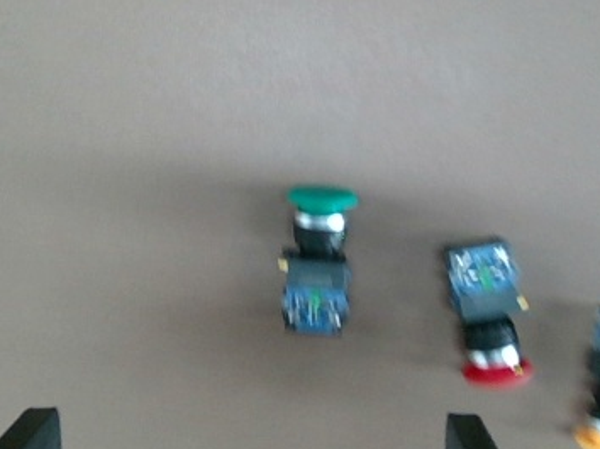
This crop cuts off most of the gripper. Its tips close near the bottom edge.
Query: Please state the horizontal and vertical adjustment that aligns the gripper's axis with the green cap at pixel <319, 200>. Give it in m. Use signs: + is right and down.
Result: +0.022, -0.033
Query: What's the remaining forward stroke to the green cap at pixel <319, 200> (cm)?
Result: 18.9
